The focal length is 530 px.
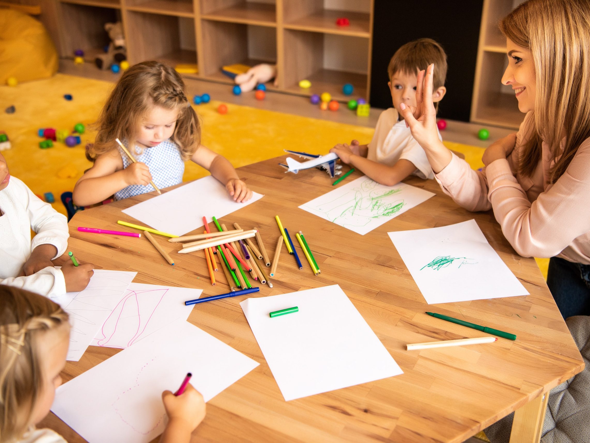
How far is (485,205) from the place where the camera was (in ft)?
4.66

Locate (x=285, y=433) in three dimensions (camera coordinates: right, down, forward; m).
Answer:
(-0.01, 0.31, 0.78)

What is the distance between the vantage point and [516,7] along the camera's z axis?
123 centimetres

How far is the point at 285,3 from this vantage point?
147 inches

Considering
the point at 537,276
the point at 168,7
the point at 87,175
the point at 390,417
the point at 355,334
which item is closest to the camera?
the point at 390,417

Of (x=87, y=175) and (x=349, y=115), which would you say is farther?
(x=349, y=115)

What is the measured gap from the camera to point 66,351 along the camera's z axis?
760 millimetres

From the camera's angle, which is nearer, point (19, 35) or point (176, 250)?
point (176, 250)

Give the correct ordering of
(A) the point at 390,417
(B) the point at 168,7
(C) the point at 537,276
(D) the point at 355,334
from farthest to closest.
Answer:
(B) the point at 168,7 > (C) the point at 537,276 > (D) the point at 355,334 > (A) the point at 390,417

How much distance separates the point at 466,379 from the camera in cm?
88

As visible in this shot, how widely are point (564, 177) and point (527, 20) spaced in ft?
1.17

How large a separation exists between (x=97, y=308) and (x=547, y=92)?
3.51 feet

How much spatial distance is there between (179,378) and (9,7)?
15.8 feet

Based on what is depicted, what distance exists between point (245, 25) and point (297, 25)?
3.23 feet

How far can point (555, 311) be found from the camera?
104 centimetres

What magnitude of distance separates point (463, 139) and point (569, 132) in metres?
2.09

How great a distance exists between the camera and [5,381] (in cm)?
66

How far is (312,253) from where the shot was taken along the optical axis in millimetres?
1211

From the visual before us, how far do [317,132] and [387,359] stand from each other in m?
2.62

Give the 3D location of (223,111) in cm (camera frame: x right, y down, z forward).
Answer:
(-50, -77, 369)

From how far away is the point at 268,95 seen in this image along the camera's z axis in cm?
405

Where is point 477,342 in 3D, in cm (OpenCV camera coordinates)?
(33, 22, 95)

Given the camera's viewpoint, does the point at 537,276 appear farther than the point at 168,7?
No
